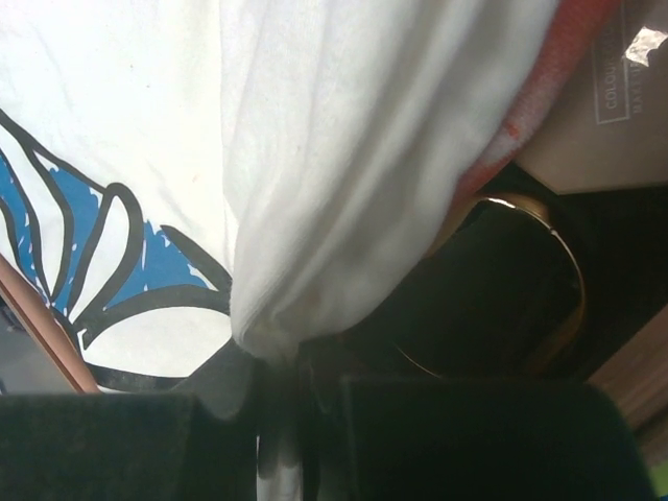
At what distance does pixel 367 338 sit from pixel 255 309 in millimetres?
50

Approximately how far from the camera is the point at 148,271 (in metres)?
0.18

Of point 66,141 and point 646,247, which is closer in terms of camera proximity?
point 646,247

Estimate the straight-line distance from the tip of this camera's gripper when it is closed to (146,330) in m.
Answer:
0.07

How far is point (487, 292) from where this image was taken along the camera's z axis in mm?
120

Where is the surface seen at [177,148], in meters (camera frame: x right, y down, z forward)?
(-0.059, -0.038, 0.167)

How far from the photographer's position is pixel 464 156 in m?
0.11

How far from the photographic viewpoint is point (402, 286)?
132 mm

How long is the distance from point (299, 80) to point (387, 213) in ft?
0.12

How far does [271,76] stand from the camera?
0.362 ft

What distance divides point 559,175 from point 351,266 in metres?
0.06

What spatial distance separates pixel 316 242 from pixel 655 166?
0.253ft

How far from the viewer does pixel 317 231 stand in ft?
0.33

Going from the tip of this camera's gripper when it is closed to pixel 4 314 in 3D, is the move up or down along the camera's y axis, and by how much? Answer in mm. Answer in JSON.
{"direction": "down", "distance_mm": 77}

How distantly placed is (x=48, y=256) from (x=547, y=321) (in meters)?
0.21

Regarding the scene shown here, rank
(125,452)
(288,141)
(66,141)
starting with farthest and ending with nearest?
(66,141)
(288,141)
(125,452)

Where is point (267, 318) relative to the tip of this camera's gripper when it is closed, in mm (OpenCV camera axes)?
(0, -5, -47)

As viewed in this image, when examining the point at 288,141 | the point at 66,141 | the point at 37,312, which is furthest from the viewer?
the point at 37,312

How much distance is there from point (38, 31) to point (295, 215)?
17.0cm

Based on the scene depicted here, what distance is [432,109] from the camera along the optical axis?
10.1 cm

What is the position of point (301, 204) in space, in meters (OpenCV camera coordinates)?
(-0.007, -0.010, 0.097)

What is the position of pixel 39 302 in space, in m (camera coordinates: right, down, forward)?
(-0.163, 0.029, 0.235)

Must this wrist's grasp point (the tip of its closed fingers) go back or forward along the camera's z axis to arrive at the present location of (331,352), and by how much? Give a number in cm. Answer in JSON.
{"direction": "back", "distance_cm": 5.0}

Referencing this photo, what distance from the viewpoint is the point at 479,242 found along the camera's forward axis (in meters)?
0.12

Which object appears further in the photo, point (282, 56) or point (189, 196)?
point (189, 196)

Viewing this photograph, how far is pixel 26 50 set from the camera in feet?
0.62

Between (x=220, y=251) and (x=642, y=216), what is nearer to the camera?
(x=642, y=216)
